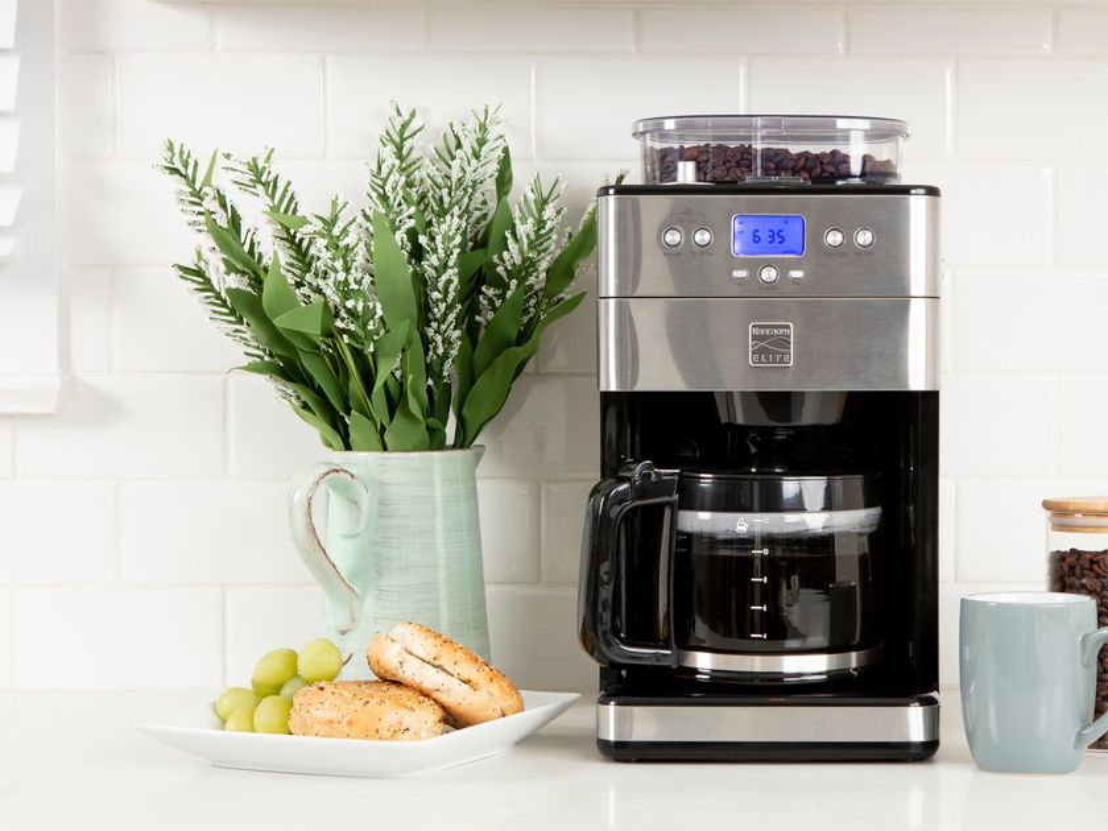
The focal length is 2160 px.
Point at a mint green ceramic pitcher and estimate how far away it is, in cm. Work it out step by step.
Location: (395, 545)
Endpoints: (344, 453), (483, 657)
Apparent size = sqrt((483 - 344)**2 + (657 - 453)**2) = 247 px
Real size ~ 17.4 cm
Depth = focal length * real size / apparent size = 2160 * 17.4 / 247 = 152.2 cm
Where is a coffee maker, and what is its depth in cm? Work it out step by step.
Location: (764, 449)
Endpoints: (759, 757), (773, 116)
Apparent size = sqrt((773 - 759)**2 + (757 - 116)**2) = 641 px
Real size ~ 41.2 cm
Depth = focal length * real size / apparent size = 2160 * 41.2 / 641 = 138.8 cm
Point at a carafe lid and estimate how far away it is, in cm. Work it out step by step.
Location: (774, 492)
Endpoints: (679, 491), (876, 492)
Apparent size = sqrt((876 - 679)**2 + (492 - 491)**2) = 197 px
Real size ~ 12.6 cm
Depth = focal length * real size / apparent size = 2160 * 12.6 / 197 = 138.2 cm
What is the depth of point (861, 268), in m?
1.38
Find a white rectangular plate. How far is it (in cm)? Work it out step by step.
Location: (352, 751)
Endpoints: (143, 731), (579, 697)
Apparent size = sqrt((579 - 143)**2 + (731 - 697)**2) = 437 px
Real size ~ 27.7 cm
Depth = focal length * real size / apparent size = 2160 * 27.7 / 437 = 136.9 cm
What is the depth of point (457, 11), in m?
1.66
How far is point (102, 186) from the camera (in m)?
1.67
